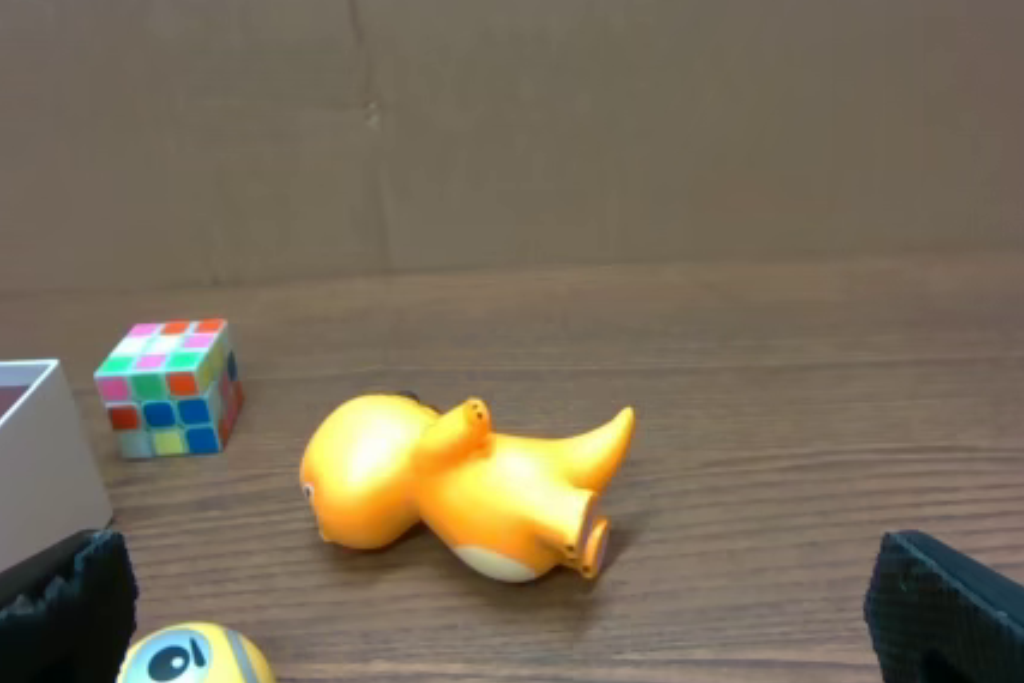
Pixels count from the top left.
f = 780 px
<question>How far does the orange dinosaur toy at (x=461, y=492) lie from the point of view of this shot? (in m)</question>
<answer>Approx. 0.312 metres.</answer>
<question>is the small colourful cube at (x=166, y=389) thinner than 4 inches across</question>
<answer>Yep.</answer>
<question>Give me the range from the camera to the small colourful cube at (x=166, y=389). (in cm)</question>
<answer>Approx. 41.4 centimetres.</answer>
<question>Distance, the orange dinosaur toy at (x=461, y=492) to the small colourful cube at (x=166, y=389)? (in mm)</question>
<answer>Approx. 192 millimetres.</answer>
